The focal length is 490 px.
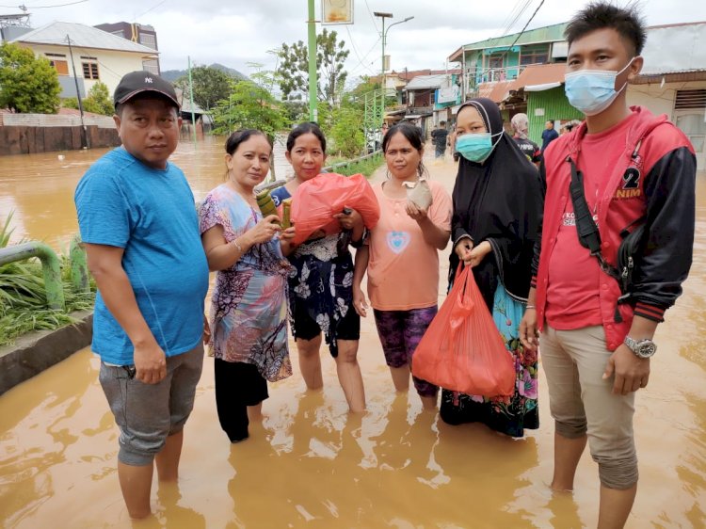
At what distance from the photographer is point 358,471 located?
8.21 ft

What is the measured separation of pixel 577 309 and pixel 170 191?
158 cm

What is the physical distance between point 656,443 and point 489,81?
28300mm

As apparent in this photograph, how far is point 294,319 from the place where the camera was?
2.89 metres

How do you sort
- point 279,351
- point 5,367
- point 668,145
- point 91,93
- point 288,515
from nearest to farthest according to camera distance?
1. point 668,145
2. point 288,515
3. point 279,351
4. point 5,367
5. point 91,93

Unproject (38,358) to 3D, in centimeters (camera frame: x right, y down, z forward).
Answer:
(-215, 64, 335)

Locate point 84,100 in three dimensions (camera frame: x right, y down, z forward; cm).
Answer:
(-1841, -1125, 3353)

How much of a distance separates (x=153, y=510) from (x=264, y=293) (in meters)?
1.09

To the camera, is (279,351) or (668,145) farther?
(279,351)

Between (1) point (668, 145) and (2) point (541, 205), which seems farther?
(2) point (541, 205)

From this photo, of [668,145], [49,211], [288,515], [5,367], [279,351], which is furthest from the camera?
[49,211]

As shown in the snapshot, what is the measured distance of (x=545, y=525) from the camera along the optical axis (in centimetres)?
210

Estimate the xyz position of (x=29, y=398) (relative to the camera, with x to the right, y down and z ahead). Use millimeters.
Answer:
(-2048, 849, 3100)

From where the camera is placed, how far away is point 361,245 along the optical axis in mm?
2799

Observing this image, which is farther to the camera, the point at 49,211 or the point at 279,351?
the point at 49,211

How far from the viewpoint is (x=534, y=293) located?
2074 millimetres

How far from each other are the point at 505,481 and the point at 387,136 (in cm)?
188

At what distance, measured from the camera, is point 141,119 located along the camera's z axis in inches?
70.6

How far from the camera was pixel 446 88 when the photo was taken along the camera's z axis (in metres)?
36.7

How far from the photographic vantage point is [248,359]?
8.30 feet

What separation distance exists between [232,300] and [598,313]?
5.33 ft

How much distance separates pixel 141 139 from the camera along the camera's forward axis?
179 centimetres

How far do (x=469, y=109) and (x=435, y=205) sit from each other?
510 mm
